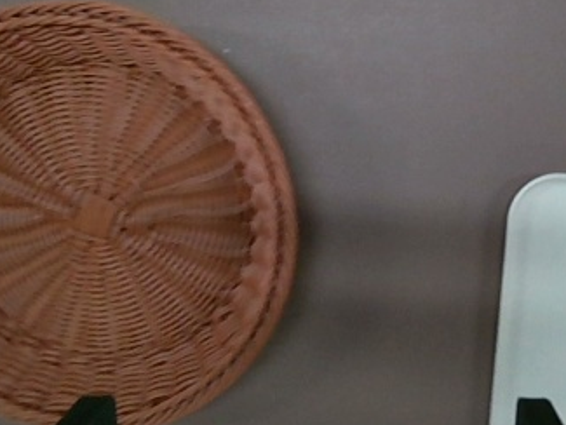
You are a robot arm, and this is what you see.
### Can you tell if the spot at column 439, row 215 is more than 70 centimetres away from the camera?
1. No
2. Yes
1.

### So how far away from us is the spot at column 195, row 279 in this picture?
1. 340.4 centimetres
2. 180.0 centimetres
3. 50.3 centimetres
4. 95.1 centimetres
3.

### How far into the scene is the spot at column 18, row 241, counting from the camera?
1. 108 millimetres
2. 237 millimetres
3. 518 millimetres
3.

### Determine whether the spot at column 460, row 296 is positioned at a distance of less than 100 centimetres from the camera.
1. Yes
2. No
1.

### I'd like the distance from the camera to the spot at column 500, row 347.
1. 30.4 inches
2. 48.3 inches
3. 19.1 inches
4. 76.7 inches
3.

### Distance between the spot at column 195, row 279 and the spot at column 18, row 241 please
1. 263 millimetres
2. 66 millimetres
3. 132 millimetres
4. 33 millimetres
3.

